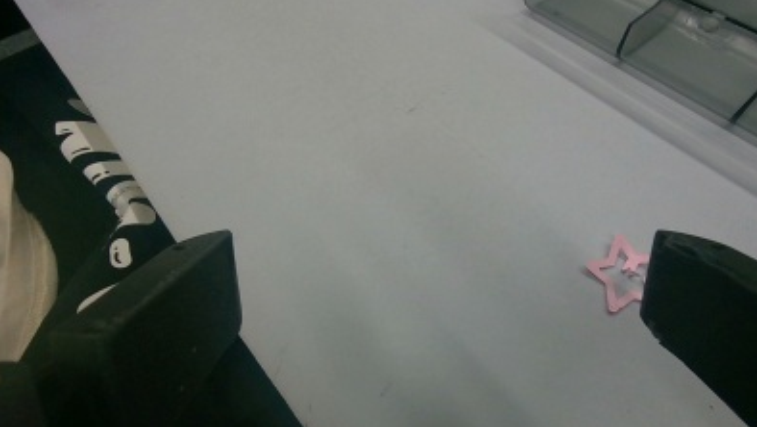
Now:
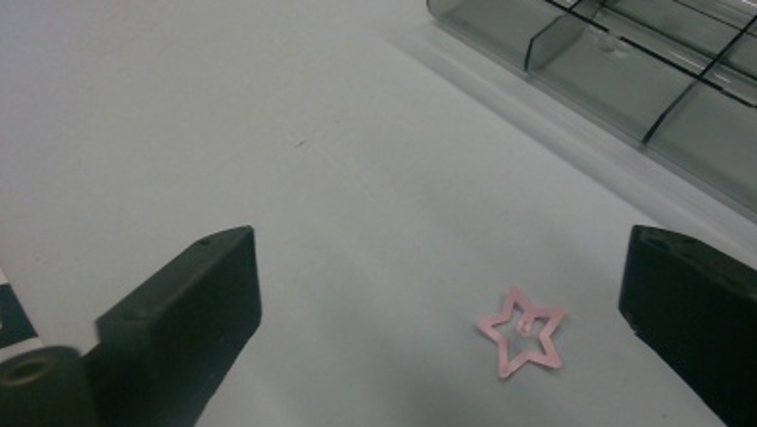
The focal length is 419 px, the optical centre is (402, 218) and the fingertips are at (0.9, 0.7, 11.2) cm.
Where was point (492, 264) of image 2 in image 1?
[596, 217]
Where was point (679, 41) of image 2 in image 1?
out of view
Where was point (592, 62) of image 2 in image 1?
[681, 50]
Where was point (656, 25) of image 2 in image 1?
[739, 19]
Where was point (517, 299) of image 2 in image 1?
[622, 246]
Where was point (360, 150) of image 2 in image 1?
[466, 118]
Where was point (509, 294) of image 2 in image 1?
[613, 243]
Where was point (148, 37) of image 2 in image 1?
[264, 16]
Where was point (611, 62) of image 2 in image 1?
[699, 50]
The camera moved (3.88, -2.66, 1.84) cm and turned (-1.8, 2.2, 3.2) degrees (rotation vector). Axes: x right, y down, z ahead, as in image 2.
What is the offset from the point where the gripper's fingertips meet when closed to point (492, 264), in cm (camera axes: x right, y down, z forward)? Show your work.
Same point in image 1: (596, 217)
Lens distortion: small
With the camera's turn undone = (596, 217) rotated by (1.8, -2.2, -3.2) degrees = (576, 194)
Disparity in x = 576 - 492 = 84 px
Pixels from centre = 576 - 402 = 174 px
Depth = (focal length * move right - pixels from centre * move ahead) / disparity = (419 * 3.88 - 174 * 1.84) / 84 = (1625.72 - 320.16) / 84 = 1305.56 / 84 = 15.5 cm
Right of the camera = (x - centre x) * depth / focal length = (492 - 402) * 15.5 / 419 = 3.3 cm
Down from the camera = (y - centre y) * depth / focal length = (264 - 218) * 15.5 / 419 = 1.7 cm
From the fingertips = (right, down, depth) - fingertips = (3.3, 1.7, 15.5) - (0.9, 0.7, 11.2) = (2.4, 1.0, 4.3) cm
Between the fingers? no
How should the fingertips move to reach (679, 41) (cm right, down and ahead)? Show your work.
Same point in image 1: out of view, so can't triangulate
Depth ≈ 19.8 cm
Right of the camera ≈ 13.2 cm
Down from the camera ≈ -8.5 cm
From the fingertips = (right, down, depth) - fingertips = (13.2, -8.5, 19.8) - (0.9, 0.7, 11.2) = (12.3, -9.2, 8.6) cm
Between the fingers? no
